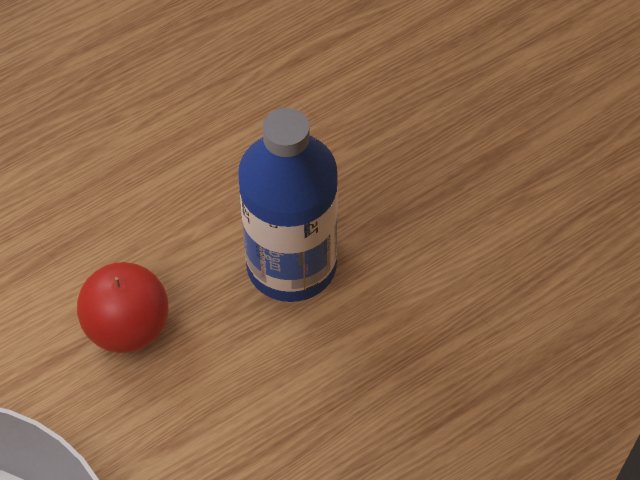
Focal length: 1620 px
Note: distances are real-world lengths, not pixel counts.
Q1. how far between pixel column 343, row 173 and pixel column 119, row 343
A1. Around 0.229 m.

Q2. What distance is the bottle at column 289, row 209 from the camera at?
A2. Somewhere near 1.066 m.

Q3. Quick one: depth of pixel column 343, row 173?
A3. It's roughly 1.226 m from the lens.

